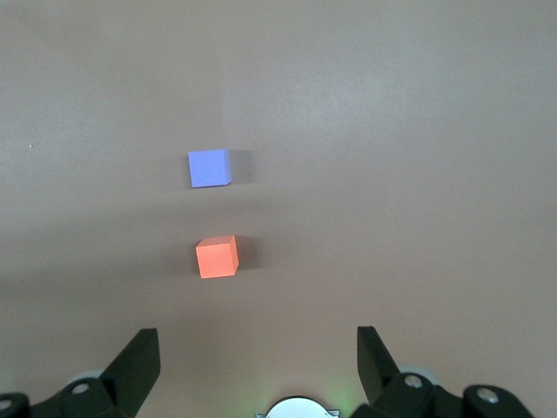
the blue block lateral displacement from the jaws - 105 mm left.
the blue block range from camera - 573 mm.
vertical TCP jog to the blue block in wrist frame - 87 mm up.
